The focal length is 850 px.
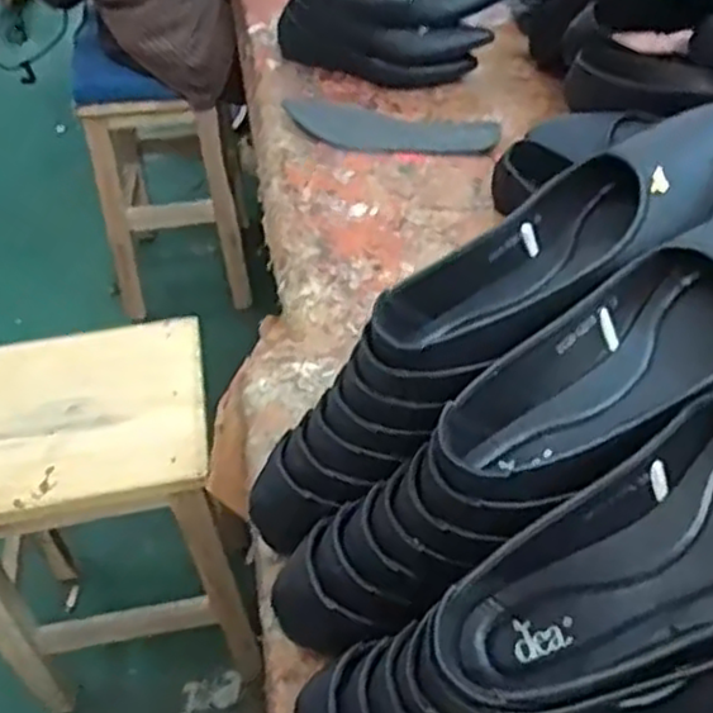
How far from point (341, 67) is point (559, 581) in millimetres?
869

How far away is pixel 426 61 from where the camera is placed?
1055 millimetres

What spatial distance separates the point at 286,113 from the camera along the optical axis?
1.013m

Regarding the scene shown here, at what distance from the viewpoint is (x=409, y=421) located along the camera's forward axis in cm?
49.9

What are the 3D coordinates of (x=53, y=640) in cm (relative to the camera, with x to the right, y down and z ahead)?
(-40.5, 38.0, 115.4)

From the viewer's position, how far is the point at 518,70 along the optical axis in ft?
3.481

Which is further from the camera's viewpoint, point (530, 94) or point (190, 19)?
point (190, 19)

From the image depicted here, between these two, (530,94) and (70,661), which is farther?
(70,661)

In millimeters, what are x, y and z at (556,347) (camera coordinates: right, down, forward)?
(110, -5, 464)

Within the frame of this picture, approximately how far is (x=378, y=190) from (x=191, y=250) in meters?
1.148

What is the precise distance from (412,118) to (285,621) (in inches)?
26.14

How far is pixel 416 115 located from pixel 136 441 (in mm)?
497

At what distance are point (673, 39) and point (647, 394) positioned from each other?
2.074ft

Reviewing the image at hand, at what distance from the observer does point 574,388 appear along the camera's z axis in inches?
18.43

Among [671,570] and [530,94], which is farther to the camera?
[530,94]

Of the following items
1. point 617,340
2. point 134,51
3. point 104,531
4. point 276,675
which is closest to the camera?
point 617,340

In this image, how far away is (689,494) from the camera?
15.45 inches

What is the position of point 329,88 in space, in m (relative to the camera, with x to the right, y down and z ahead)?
(-0.034, -0.342, 1.073)

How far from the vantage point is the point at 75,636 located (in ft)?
3.814

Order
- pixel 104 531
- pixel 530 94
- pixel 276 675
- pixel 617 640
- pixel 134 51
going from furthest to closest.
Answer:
pixel 134 51 > pixel 104 531 > pixel 530 94 > pixel 276 675 > pixel 617 640

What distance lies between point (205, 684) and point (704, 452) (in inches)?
40.98

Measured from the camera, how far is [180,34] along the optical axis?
1421 millimetres

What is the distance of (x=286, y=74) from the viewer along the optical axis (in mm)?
1104
